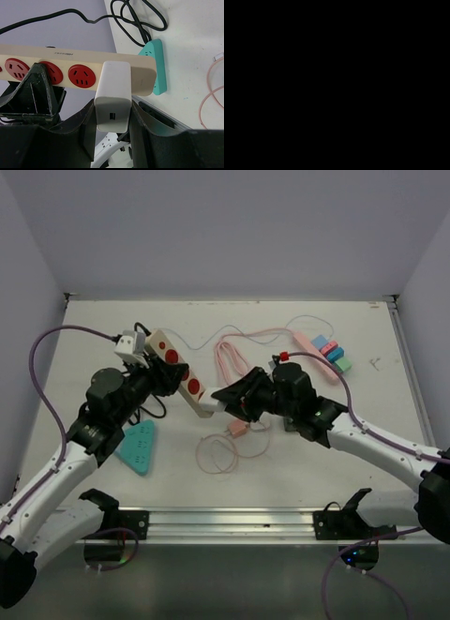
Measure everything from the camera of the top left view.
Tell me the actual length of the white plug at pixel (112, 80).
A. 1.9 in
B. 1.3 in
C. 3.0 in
C
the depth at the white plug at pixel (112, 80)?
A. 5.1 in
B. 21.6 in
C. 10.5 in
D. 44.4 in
A
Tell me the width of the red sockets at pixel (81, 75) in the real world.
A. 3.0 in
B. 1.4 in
B
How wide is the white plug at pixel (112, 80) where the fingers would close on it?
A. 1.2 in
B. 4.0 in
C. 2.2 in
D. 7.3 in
A
